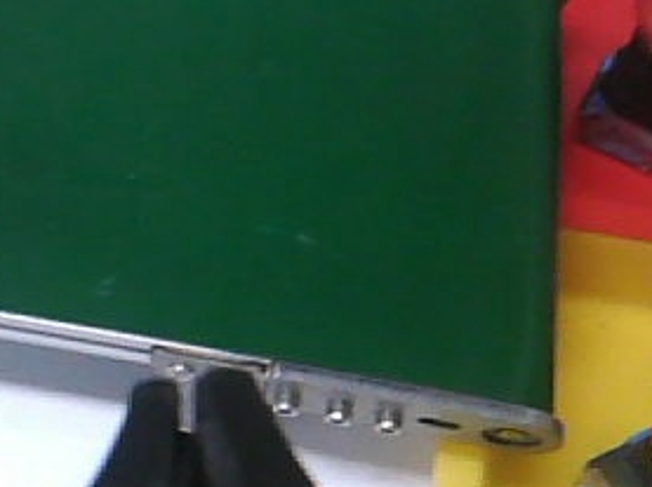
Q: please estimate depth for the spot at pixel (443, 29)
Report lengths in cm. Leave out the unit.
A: 37.0
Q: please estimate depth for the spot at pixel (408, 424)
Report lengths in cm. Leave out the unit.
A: 33.1
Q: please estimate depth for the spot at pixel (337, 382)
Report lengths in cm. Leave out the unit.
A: 31.9
